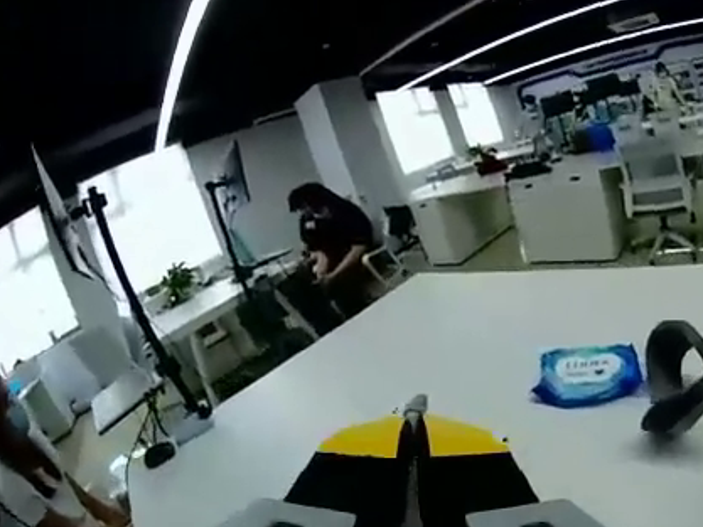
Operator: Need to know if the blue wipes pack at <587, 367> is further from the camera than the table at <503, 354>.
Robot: No
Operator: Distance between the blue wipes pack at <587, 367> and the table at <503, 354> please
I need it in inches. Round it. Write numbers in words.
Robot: Eight inches
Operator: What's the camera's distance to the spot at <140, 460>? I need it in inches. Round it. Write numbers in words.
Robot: Twenty-eight inches
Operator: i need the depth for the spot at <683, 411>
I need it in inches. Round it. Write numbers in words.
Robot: Nine inches
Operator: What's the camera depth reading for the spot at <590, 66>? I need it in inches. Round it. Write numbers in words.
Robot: One hundred seventy-five inches
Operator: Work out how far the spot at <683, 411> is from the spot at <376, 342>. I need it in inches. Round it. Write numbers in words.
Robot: Twenty-nine inches
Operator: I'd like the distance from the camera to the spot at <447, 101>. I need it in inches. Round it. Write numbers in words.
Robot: Two hundred sixteen inches
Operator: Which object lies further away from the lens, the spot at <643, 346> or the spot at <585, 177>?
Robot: The spot at <585, 177>
